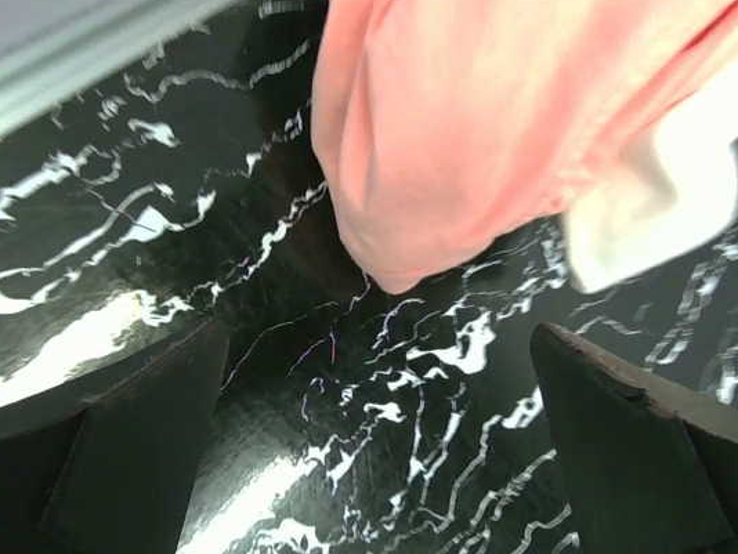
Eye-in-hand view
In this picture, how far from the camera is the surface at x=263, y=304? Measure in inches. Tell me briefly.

11.1 inches, roughly.

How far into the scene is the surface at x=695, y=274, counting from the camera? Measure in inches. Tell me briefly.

It's 14.9 inches away.

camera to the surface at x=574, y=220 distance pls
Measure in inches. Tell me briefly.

That's 8.2 inches.

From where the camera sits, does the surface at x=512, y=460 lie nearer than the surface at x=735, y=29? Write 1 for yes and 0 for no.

0

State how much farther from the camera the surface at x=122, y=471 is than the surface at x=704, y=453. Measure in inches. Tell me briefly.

0.9 inches more distance.

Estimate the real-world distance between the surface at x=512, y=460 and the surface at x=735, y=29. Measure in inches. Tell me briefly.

Best guess: 9.6 inches.

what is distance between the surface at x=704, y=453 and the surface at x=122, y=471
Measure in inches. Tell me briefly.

Estimated: 3.6 inches.

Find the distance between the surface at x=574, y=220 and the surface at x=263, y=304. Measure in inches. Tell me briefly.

Roughly 6.3 inches in a straight line.

